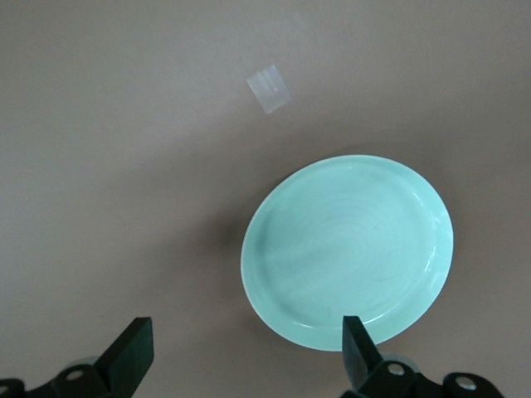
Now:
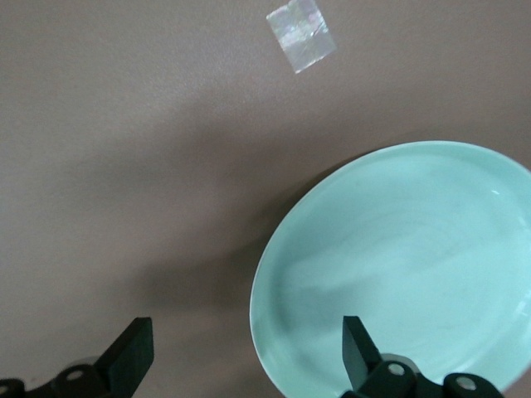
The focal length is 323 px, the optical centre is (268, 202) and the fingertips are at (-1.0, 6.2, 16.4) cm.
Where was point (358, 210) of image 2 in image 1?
[311, 200]
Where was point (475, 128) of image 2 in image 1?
[386, 144]
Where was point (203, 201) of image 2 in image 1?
[209, 196]
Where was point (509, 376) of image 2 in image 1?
[422, 311]
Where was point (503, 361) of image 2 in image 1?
[418, 302]
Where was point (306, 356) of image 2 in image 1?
[286, 304]
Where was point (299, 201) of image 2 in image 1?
[269, 194]
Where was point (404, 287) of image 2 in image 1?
[347, 252]
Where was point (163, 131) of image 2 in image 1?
[183, 151]
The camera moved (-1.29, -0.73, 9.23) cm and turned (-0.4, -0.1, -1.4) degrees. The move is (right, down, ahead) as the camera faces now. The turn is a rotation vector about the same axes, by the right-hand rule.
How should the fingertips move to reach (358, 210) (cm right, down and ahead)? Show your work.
Match in image 1: (311, 200)
Lens distortion: small
Corrected for the turn = (311, 200) rotated by (0.4, 0.1, 1.4) degrees = (312, 199)
Shift in x = 312 - 358 = -46 px
Pixels from centre = 312 - 268 = 44 px
Depth = (focal length * move right - pixels from centre * move ahead) / shift = (323 * (-1.29) - 44 * 9.23) / (-46) = (-416.67 - 406.12) / (-46) = -822.79 / (-46) = 17.9 cm
Right of the camera = (x - centre x) * depth / focal length = (358 - 268) * 17.9 / 323 = 5.0 cm
Down from the camera = (y - centre y) * depth / focal length = (210 - 202) * 17.9 / 323 = 0.4 cm
Offset = (right, down, depth) - fingertips = (5.0, 0.4, 17.9) - (-1.0, 6.2, 16.4) = (6.0, -5.8, 1.5) cm
Between the fingers? no
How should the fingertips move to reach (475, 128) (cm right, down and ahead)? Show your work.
Match in image 1: (386, 144)
Lens distortion: small
Corrected for the turn = (386, 144) rotated by (0.4, 0.1, 1.4) degrees = (388, 145)
Shift in x = 388 - 475 = -87 px
Pixels from centre = 388 - 268 = 120 px
Depth = (focal length * move right - pixels from centre * move ahead) / shift = (323 * (-1.29) - 120 * 9.23) / (-87) = (-416.67 - 1107.6) / (-87) = -1524.27 / (-87) = 17.5 cm
Right of the camera ≈ 11.4 cm
Down from the camera ≈ -4.1 cm
Offset = (right, down, depth) - fingertips = (11.4, -4.1, 17.5) - (-1.0, 6.2, 16.4) = (12.4, -10.3, 1.1) cm
Between the fingers? no
